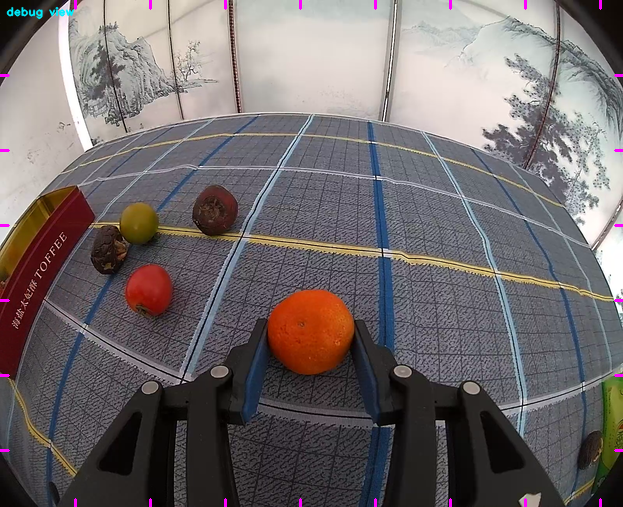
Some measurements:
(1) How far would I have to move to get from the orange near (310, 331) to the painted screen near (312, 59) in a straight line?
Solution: about 30.3in
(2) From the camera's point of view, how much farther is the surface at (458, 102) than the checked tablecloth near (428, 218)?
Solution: about 11.0in
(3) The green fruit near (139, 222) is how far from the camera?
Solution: about 5.9in
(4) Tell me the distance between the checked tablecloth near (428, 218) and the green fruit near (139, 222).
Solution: about 9.6in
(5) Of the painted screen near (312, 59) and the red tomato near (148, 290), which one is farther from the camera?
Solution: the painted screen
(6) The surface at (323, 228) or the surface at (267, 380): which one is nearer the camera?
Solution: the surface at (267, 380)
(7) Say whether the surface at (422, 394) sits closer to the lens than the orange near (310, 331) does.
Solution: yes
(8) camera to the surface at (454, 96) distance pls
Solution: about 18.2in
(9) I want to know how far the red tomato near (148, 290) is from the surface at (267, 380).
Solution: about 3.3in
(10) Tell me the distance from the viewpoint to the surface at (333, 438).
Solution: about 3.6in
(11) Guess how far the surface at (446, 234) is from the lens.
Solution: about 7.0in
